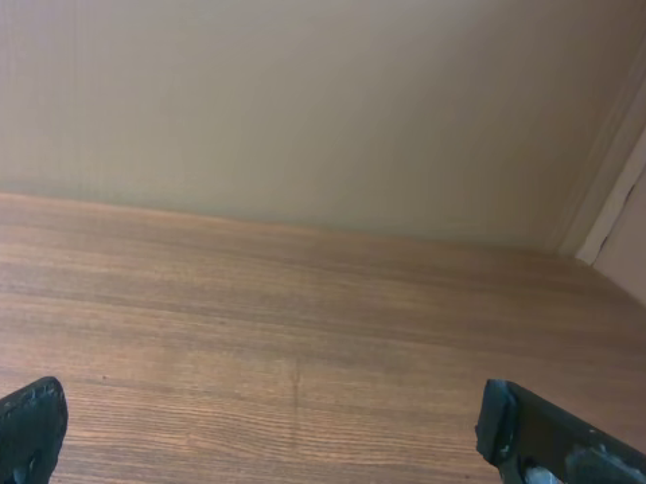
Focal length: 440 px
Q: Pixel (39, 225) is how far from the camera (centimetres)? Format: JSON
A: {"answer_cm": 49.4}
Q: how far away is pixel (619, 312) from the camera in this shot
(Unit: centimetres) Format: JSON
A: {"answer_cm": 57.0}
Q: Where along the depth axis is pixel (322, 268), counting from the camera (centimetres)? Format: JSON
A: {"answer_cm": 53.0}
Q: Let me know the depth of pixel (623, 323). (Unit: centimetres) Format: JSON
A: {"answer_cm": 54.7}
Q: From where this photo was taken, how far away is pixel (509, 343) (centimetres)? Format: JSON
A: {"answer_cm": 46.4}
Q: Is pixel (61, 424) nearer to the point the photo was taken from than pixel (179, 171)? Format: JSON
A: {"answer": true}
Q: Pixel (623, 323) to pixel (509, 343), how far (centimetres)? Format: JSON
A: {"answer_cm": 18.3}
